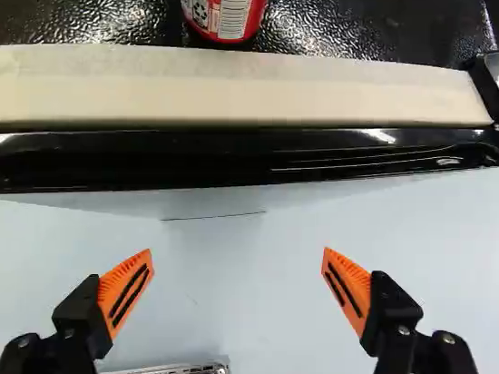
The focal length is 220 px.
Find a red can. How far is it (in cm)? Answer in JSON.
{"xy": [226, 7], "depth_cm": 12.6}
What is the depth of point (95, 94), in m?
0.131
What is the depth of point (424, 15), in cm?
18.6
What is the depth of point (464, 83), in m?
0.187
